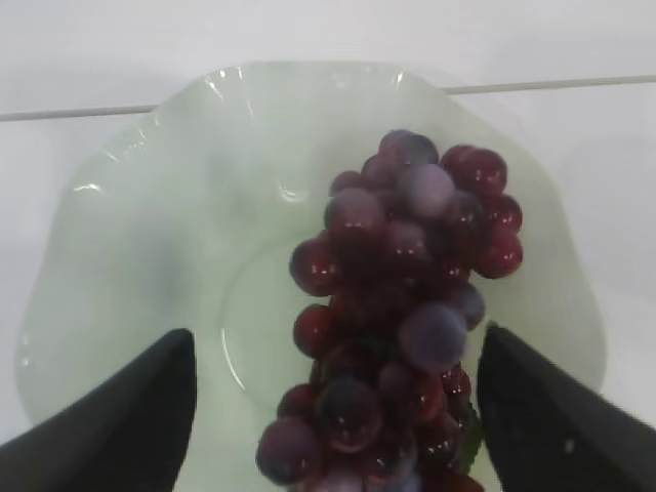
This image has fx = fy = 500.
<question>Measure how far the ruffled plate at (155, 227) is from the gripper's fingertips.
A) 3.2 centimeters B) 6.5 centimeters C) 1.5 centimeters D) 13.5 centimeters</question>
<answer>D</answer>
